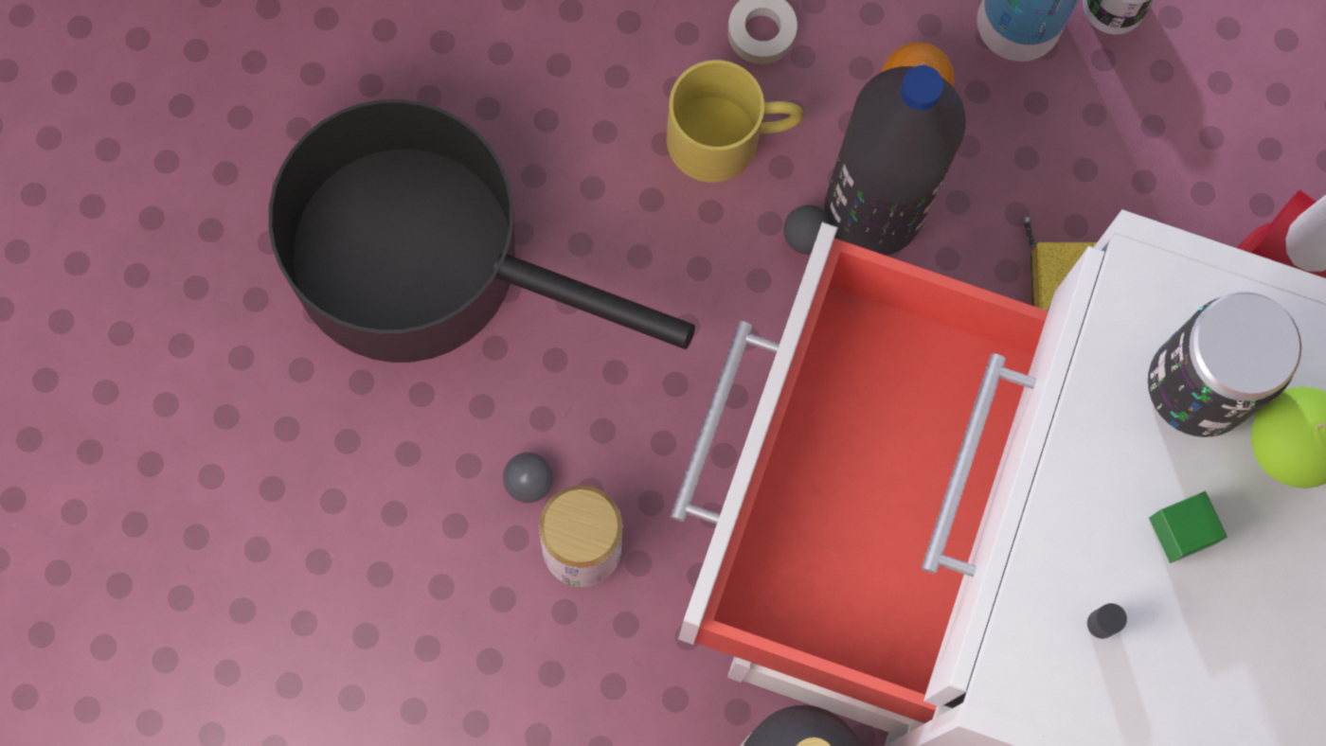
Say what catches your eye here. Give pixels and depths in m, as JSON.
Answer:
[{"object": "ball", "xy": [528, 477], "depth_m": 1.882}, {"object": "jar", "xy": [1225, 364], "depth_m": 1.387}]

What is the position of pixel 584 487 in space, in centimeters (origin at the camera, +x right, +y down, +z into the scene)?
(-6.2, 9.1, 180.4)

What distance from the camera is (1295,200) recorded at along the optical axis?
1.863 m

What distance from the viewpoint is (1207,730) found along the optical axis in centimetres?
145.3

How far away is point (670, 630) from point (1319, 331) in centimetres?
62.7

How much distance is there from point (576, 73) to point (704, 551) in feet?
1.443

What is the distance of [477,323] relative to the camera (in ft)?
6.295

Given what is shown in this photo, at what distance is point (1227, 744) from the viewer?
145.1 centimetres

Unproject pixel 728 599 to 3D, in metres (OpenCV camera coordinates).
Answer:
(0.051, 0.174, 1.745)

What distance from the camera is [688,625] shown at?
1.637 metres

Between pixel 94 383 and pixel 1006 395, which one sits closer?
pixel 1006 395

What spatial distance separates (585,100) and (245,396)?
0.393 metres

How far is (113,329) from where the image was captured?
6.381 feet

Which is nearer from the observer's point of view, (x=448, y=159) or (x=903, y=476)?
(x=903, y=476)

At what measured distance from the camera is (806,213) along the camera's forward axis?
6.370ft

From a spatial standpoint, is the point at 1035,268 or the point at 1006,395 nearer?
the point at 1006,395

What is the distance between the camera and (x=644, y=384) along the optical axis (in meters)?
1.946

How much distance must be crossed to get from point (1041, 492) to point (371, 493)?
0.657m
